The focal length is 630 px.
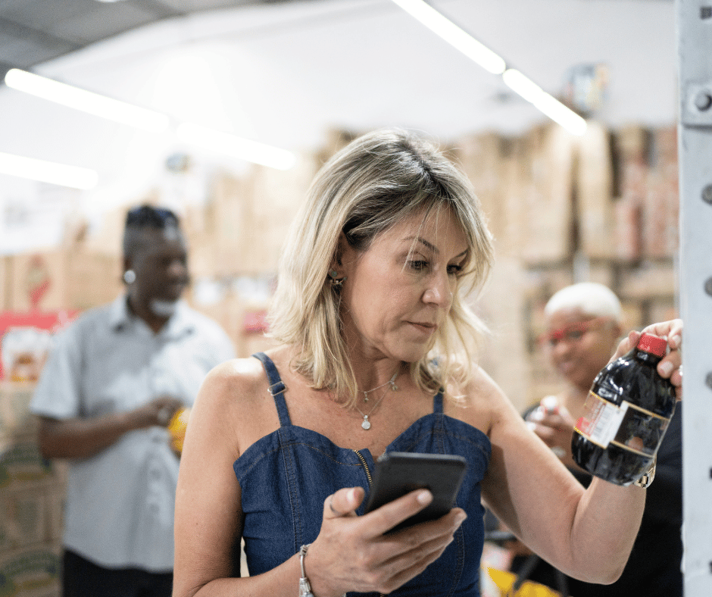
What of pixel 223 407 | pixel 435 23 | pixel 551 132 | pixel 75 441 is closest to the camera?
pixel 223 407

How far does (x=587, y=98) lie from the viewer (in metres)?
5.22

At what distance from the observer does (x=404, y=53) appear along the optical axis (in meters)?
5.74

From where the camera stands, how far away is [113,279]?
4363 mm

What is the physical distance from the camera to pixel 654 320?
4.84m

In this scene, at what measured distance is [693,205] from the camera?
660mm

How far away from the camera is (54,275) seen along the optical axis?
398 centimetres

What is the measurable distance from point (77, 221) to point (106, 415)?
2.31 m

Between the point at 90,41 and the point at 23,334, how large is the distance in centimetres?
298

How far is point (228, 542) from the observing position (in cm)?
126

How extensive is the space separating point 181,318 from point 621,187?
3.61 meters

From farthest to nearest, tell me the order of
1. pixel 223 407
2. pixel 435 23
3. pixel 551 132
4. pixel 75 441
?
pixel 551 132 > pixel 435 23 > pixel 75 441 > pixel 223 407

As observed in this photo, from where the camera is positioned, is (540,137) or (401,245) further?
(540,137)

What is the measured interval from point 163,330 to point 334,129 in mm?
2992

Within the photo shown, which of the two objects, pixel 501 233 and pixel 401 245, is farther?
pixel 501 233

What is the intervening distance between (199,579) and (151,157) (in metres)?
5.12

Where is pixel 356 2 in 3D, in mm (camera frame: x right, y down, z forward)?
(3, -2713, 5793)

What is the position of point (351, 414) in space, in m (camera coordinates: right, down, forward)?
(-0.01, 0.25, 1.38)

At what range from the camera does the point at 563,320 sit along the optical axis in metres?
2.76

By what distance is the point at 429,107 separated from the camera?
570cm

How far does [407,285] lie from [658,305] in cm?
420

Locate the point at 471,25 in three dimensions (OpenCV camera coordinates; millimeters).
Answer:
(1027, -2428, 5617)

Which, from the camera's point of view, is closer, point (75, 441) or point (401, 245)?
point (401, 245)
